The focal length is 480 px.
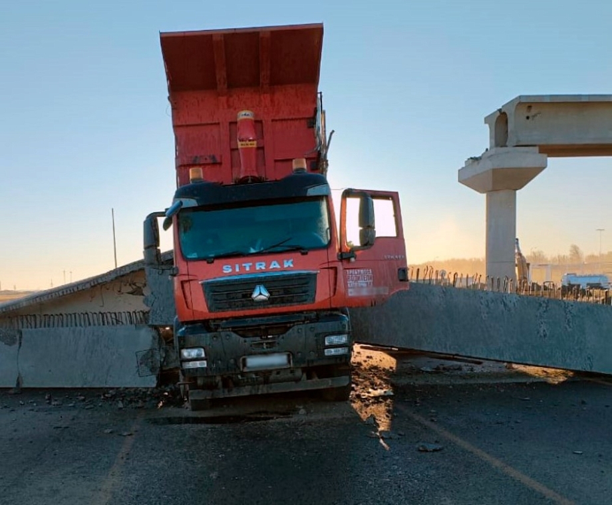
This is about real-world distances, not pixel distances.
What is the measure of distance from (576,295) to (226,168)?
713 centimetres

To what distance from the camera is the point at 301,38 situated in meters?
7.19

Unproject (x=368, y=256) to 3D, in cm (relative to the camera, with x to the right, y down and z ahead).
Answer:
(93, 6, 725)

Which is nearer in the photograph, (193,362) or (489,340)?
(193,362)

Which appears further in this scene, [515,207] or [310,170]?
[515,207]

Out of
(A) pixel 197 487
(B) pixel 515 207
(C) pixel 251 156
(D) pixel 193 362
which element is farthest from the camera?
(B) pixel 515 207

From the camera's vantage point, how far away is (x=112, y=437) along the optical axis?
577 cm

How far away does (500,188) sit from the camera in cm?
1608

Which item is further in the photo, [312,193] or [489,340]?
[489,340]

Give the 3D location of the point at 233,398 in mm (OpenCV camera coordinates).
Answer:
(-1107, 2209, 7344)

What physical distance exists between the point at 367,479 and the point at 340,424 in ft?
5.25

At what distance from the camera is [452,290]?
8.53 meters

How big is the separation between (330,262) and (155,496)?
315 cm

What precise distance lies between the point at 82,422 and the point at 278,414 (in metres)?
2.62

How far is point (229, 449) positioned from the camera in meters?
5.20

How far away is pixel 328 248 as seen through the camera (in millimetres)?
6059

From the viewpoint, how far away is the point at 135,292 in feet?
28.5

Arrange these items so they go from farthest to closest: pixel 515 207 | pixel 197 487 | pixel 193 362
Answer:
1. pixel 515 207
2. pixel 193 362
3. pixel 197 487

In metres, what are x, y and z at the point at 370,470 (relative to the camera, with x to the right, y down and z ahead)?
(0.60, 2.02, 4.49)

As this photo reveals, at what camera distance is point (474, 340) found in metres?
8.35

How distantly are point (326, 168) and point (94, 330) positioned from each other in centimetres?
467

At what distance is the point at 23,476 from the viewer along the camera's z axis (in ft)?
15.3

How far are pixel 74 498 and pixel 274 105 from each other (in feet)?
18.7
